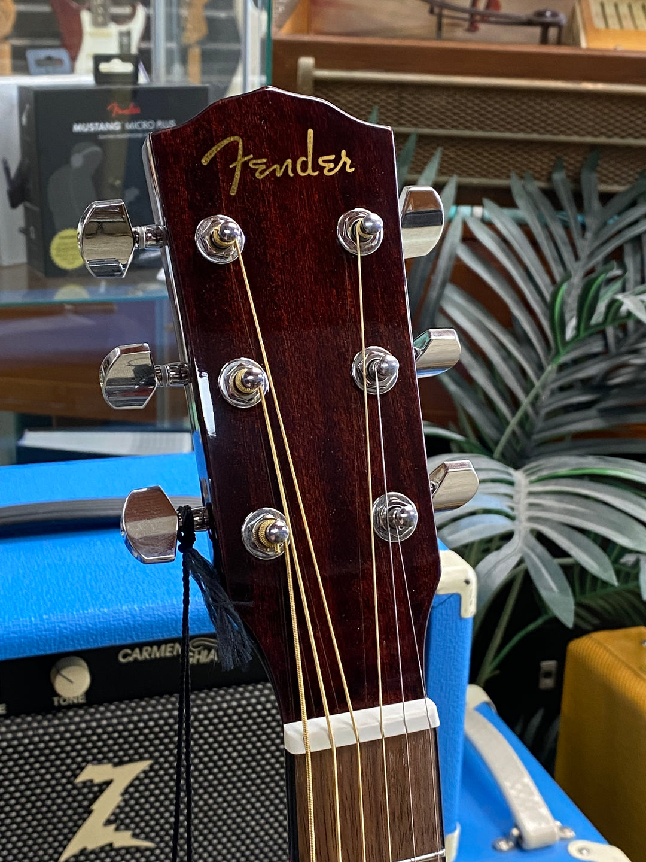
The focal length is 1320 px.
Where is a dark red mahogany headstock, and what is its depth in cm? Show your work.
Location: (303, 376)
Opposite edges: (256, 91), (355, 707)
Apparent size = sqrt((355 - 256)^2 + (707 - 91)^2) = 624 px
Actual size: about 18.3 cm
Depth = focal length * actual size / apparent size = 1320 * 18.3 / 624 = 38.7 cm
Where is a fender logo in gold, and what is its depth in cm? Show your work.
Location: (277, 168)
Opposite edges: (201, 160), (353, 168)
Apparent size = sqrt((353 - 201)^2 + (168 - 160)^2) = 152 px
Actual size: about 4.4 cm
Depth = focal length * actual size / apparent size = 1320 * 4.4 / 152 = 38.2 cm
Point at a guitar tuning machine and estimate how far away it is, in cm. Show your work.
Location: (136, 377)
Opposite edges: (99, 381), (188, 370)
Apparent size = sqrt((188 - 99)^2 + (381 - 370)^2) = 90 px
Actual size: about 2.5 cm
Depth = focal length * actual size / apparent size = 1320 * 2.5 / 90 = 36.7 cm
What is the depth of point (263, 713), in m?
0.522
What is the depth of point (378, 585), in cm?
40.4
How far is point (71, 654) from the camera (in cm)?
49.7
